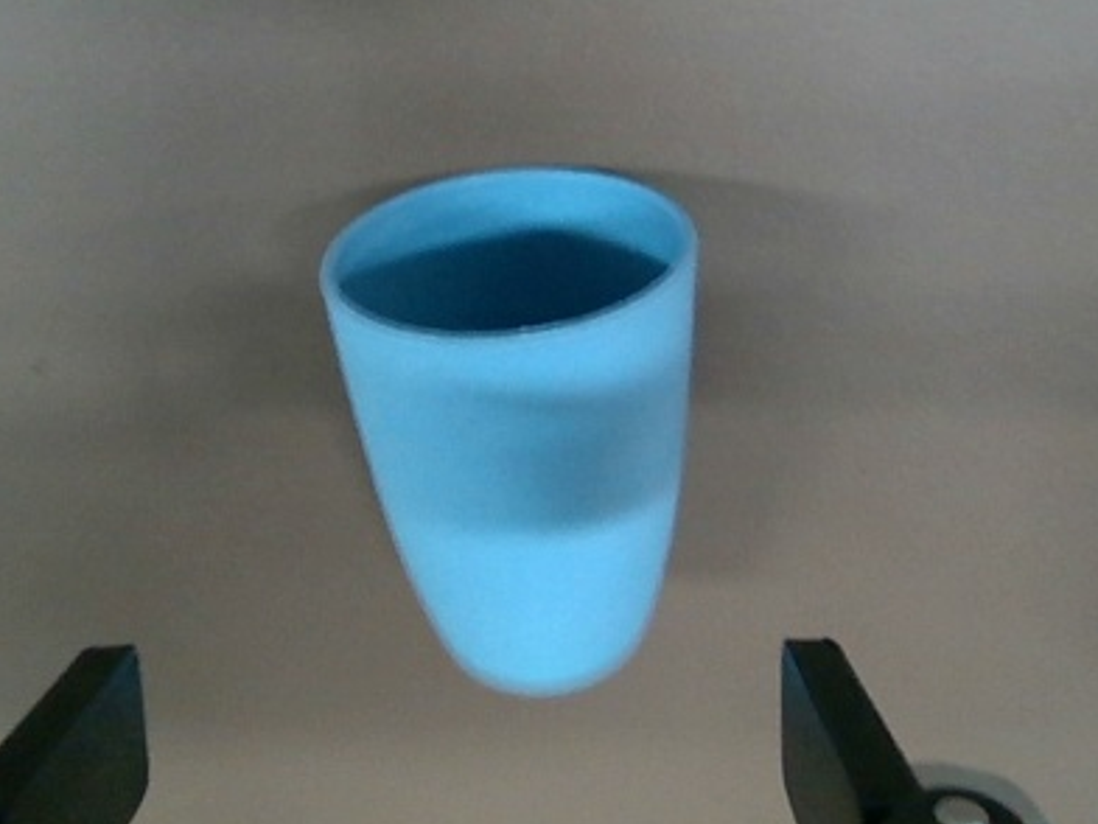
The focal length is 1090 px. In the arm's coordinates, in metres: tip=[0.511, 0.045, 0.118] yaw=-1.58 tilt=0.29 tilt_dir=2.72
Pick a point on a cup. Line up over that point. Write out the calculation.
Cup: at (525, 435)
Spot straight below the gripper: (509, 473)
Gap right in the picture ≈ 0.003 m
Gap up in the picture ≈ 0.008 m
Picture right, in the arm's axes = (cos(yaw), sin(yaw)) = (cos(-1.58), sin(-1.58)) = (-0.009, -1.000)
Picture up, in the arm's axes = (-sin(yaw), cos(yaw)) = (1.000, -0.009)
Move = gap right * picture right + gap up * picture up = 0.003 * (-0.009, -1.000) + 0.008 * (1.000, -0.009) = (0.008, -0.003) m
Target = tip + move = (0.511, 0.045) + (0.008, -0.003) = (0.519, 0.042) m
Length of the move = sqrt(0.008^2 + (-0.003)^2) = 0.009 m
Already lined up (within 0.02 m)? 0.009 < 0.02, so yes
